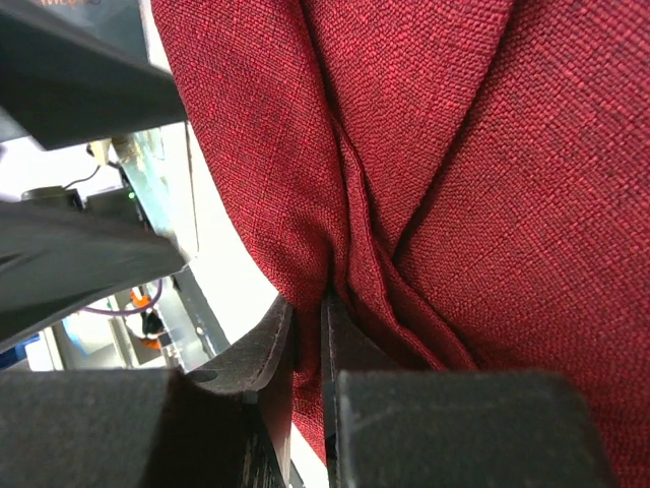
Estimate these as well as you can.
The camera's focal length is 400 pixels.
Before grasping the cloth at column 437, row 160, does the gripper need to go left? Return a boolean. False
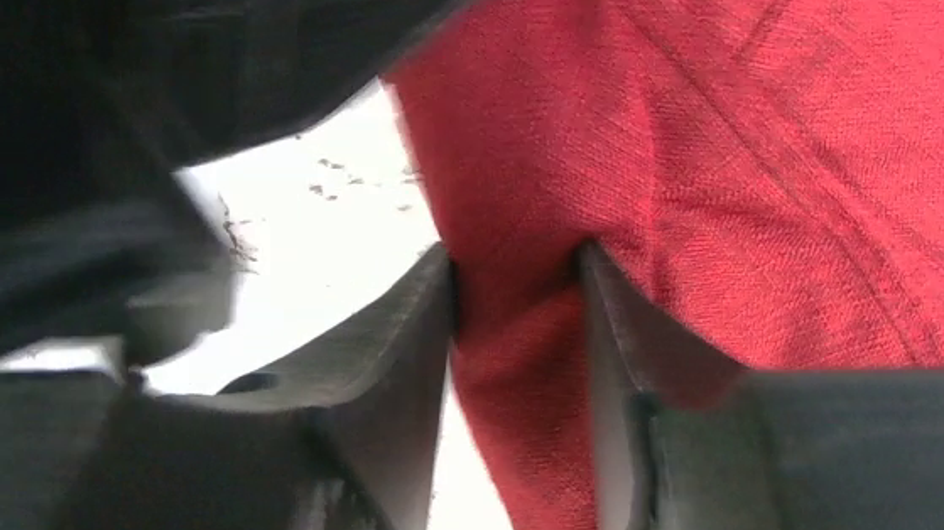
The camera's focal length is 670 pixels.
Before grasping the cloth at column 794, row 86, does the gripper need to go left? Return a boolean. False
